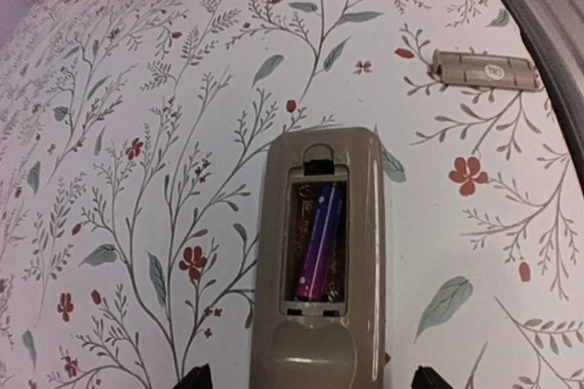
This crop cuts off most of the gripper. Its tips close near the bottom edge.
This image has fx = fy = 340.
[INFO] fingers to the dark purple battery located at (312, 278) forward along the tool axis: 3 centimetres.
